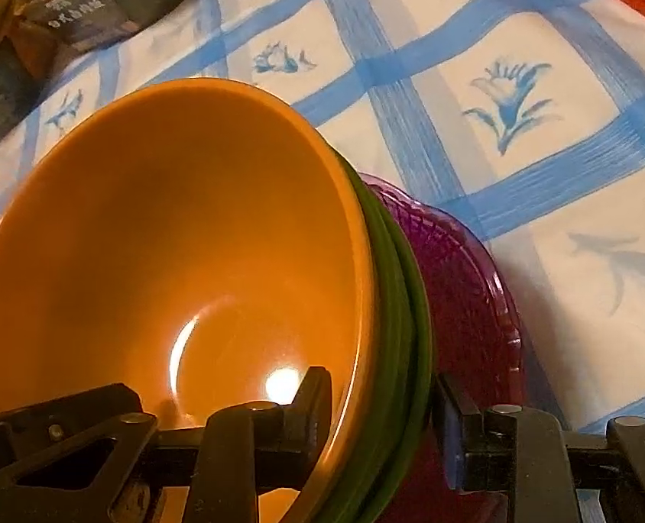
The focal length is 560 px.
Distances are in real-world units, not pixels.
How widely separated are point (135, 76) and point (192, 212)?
1.088 ft

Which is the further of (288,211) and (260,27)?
(260,27)

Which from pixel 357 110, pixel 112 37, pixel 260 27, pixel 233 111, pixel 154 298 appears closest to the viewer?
pixel 233 111

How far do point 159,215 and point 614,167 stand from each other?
0.636 ft

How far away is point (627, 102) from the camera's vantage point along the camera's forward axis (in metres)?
0.238

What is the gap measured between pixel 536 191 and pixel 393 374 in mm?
170

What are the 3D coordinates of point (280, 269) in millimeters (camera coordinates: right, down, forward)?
(-13, 2, 181)

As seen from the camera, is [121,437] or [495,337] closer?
[121,437]

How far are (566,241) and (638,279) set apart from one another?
37 millimetres

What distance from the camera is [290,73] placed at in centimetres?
36.2

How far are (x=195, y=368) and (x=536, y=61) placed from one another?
22.5 centimetres

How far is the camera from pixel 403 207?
21.9 cm

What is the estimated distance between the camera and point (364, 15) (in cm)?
35.3

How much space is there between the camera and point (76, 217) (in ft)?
0.583

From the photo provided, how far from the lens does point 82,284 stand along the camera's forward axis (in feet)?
0.605

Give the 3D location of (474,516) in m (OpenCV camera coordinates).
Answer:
(0.045, 0.079, 0.158)

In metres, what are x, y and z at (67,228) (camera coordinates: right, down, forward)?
(-0.085, -0.010, 0.177)

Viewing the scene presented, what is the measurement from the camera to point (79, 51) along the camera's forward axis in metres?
0.546

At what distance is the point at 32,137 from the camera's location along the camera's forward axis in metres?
0.516

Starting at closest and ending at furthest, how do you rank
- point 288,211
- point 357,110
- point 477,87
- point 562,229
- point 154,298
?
point 288,211, point 154,298, point 562,229, point 477,87, point 357,110

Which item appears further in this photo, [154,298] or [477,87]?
[477,87]

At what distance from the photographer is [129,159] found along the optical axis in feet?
0.566
